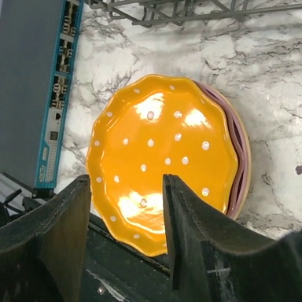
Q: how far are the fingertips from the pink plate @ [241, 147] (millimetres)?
172 millimetres
